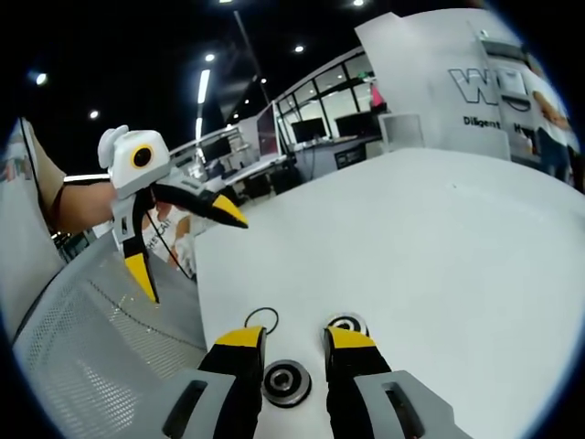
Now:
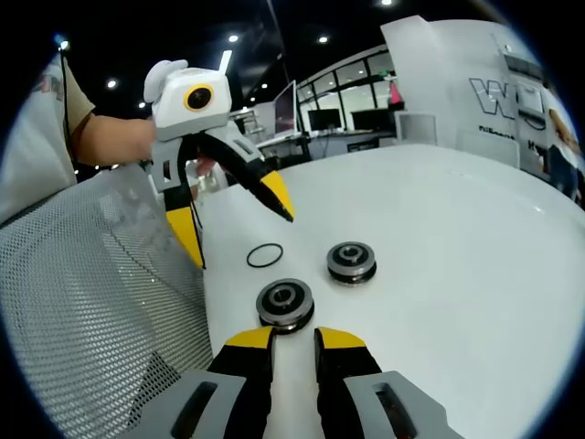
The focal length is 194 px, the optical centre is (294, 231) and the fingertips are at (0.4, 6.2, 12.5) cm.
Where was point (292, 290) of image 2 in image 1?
[289, 374]
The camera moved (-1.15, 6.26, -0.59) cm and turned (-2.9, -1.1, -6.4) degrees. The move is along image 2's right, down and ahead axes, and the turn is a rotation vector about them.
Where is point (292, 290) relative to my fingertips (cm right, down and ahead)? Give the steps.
Match in image 1: (289, 374)
Lens distortion: too large to triangulate
Estimated depth ≈ 13.4 cm
Right of the camera = (x − centre x) × depth / focal length = (292 − 294) × 13.4 / 194 = -0.1 cm
Down from the camera = (y − centre y) × depth / focal length = (290 − 231) × 13.4 / 194 = 4.1 cm
Offset = (right, down, depth) − fingertips = (-0.1, 4.1, 13.4) − (0.4, 6.2, 12.5) = (-0.5, -2.1, 0.9) cm
Between the fingers? no
